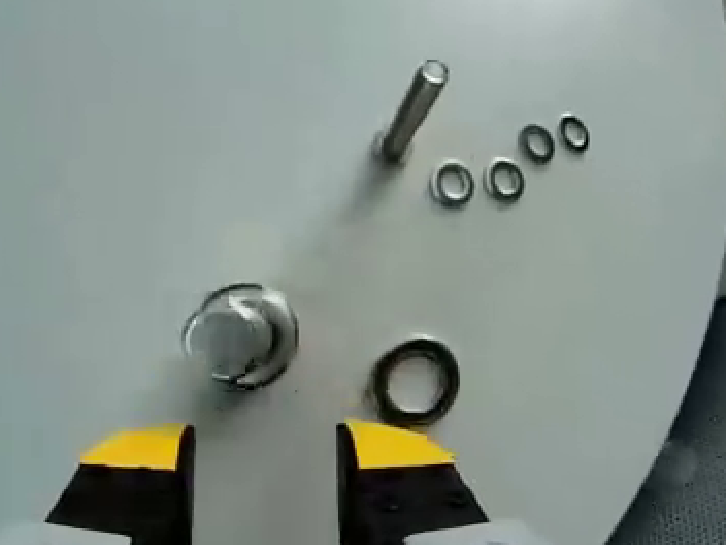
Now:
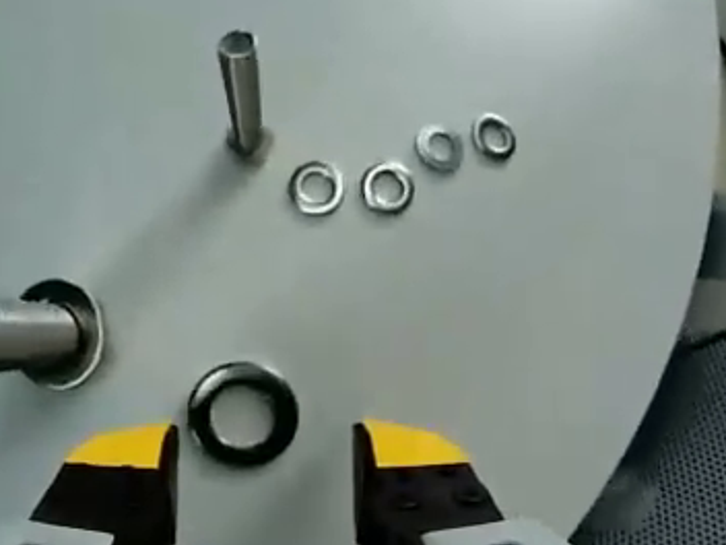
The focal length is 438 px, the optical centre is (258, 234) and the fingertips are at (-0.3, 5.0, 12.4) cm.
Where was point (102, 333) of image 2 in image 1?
[292, 326]
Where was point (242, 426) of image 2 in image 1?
[415, 395]
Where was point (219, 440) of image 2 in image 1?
[397, 408]
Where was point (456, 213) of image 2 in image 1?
[556, 198]
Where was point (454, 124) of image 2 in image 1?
[544, 122]
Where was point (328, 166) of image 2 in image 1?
[458, 163]
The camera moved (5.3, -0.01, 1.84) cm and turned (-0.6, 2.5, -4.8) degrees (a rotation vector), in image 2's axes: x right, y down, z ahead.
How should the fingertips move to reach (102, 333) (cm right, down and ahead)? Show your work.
Same point in image 1: (292, 326)
Lens distortion: small
With the camera's turn undone = (292, 326) rotated by (0.6, -2.5, 4.8) degrees = (265, 323)
Parallax in x = 265 - 102 = 163 px
Pixels from centre = 265 - 258 = 7 px
Depth = (focal length · move right - pixels from centre · move ahead) / parallax = (438 · 5.3 - 7 · 1.84) / 163 = (2321.4 - 12.88) / 163 = 2308.52 / 163 = 14.2 cm
Right of the camera ≈ -5.4 cm
Down from the camera ≈ 3.4 cm
From the fingertips = (right, down, depth) - fingertips = (-5.4, 3.4, 14.2) - (-0.3, 5.0, 12.4) = (-5.1, -1.6, 1.8) cm
Is that point where the fingertips would close? no
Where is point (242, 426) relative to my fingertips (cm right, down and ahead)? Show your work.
Same point in image 1: (415, 395)
Lens distortion: too large to triangulate
Estimated depth ≈ 13.5 cm
Right of the camera ≈ -0.5 cm
Down from the camera ≈ 6.3 cm
From the fingertips = (right, down, depth) - fingertips = (-0.5, 6.3, 13.5) - (-0.3, 5.0, 12.4) = (-0.2, 1.3, 1.1) cm
Is that point where the fingertips would close? maybe
